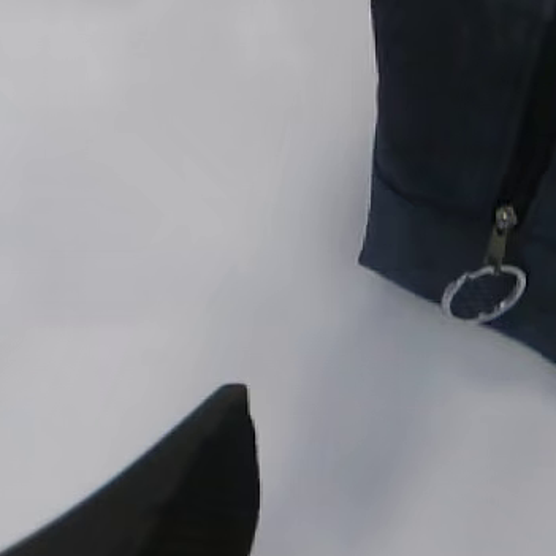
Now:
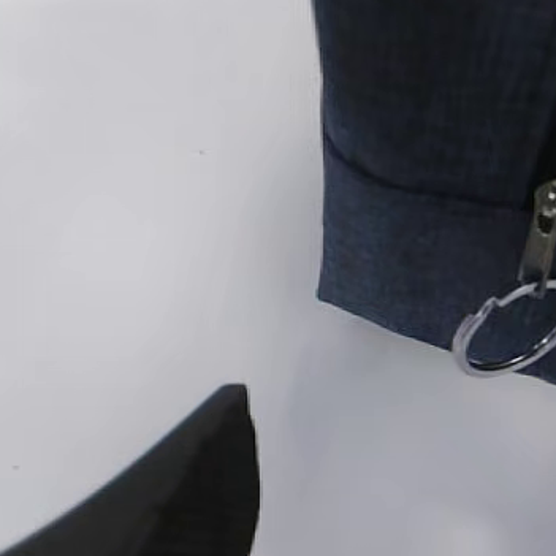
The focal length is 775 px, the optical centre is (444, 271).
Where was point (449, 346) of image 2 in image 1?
[439, 300]
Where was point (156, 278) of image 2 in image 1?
[245, 235]
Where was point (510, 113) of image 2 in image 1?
[481, 167]
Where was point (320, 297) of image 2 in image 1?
[361, 263]
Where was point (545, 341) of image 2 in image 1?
[502, 304]
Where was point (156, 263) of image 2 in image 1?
[245, 225]
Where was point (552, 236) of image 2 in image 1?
[503, 239]
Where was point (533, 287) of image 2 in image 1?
[492, 269]
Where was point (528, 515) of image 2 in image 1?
[484, 423]
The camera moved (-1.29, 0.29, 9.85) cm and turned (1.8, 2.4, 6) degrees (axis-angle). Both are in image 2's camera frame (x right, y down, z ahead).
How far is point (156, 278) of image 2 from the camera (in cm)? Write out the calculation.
In image 1: (245, 235)
Lens distortion: small
With the camera's turn undone = (245, 235) rotated by (-1.8, -2.4, -6) degrees = (209, 282)
Disparity in x = 209 - 156 = 53 px
Pixels from centre = 209 - 444 = -235 px
Depth = (focal length * move right - pixels from centre * move ahead) / disparity = (775 * (-1.29) - (-235) * 9.85) / 53 = (-999.75 - (-2314.75)) / 53 = 1315 / 53 = 24.8 cm
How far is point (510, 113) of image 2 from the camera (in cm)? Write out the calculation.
In image 1: (481, 167)
Lens distortion: small
With the camera's turn undone = (481, 167) rotated by (-1.8, -2.4, -6) degrees = (439, 190)
Disparity in y = 190 - 113 = 77 px
Pixels from centre = 190 - 271 = -81 px
Depth = (focal length * move down - pixels from centre * move ahead) / disparity = (775 * 0.29 - (-81) * 9.85) / 77 = (224.75 - (-797.85)) / 77 = 1022.6 / 77 = 13.3 cm
